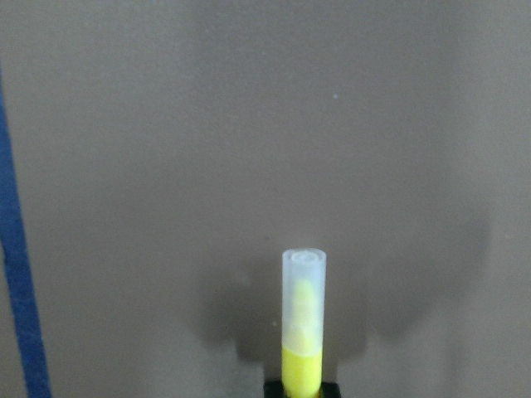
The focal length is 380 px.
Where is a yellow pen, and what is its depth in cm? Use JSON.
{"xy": [303, 264], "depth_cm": 12.6}
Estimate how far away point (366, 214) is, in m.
0.143
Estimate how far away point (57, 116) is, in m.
0.132
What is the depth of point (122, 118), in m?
0.132
